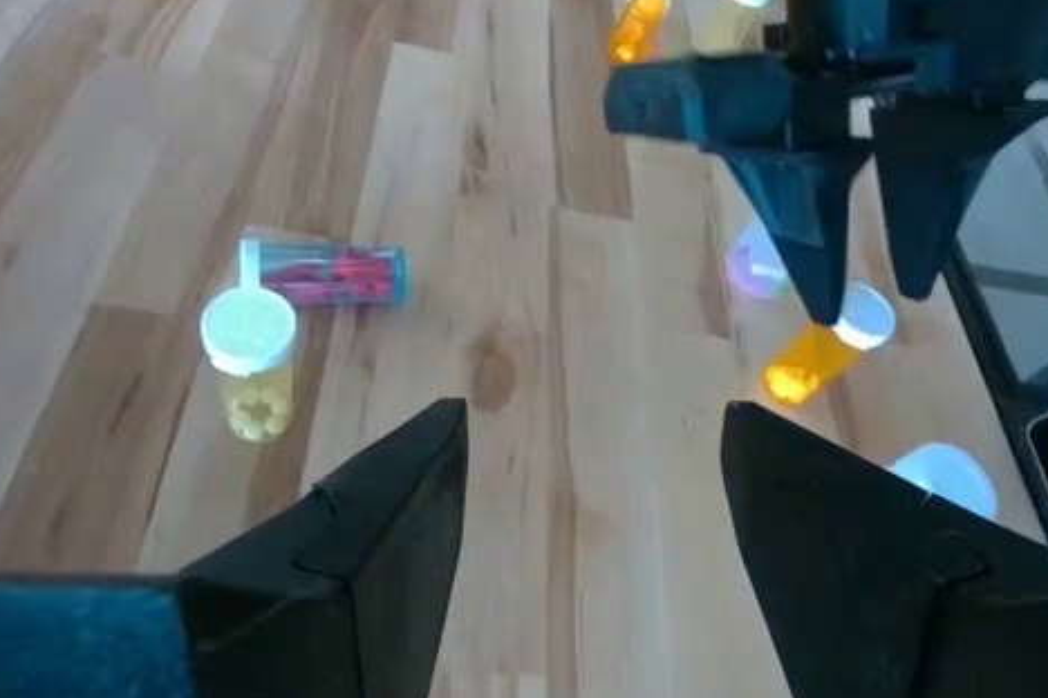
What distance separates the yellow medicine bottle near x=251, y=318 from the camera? about 21.6 centimetres
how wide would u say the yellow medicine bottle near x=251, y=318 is about 2.3 centimetres
